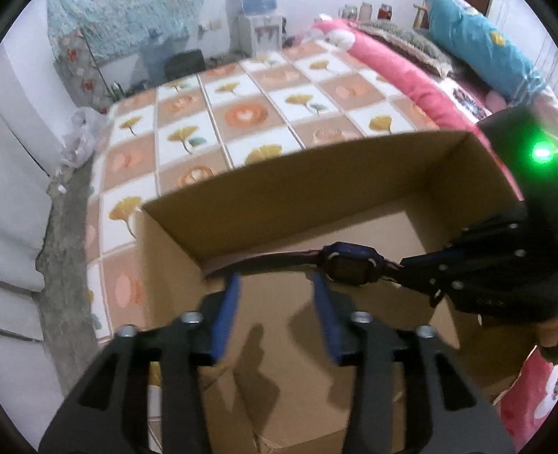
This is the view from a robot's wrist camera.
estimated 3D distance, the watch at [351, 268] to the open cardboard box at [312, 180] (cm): 9
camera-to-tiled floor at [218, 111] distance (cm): 31
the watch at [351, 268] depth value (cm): 19
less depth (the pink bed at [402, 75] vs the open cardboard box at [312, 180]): open cardboard box
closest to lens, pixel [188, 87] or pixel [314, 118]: pixel [314, 118]
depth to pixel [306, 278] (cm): 20
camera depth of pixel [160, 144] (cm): 29
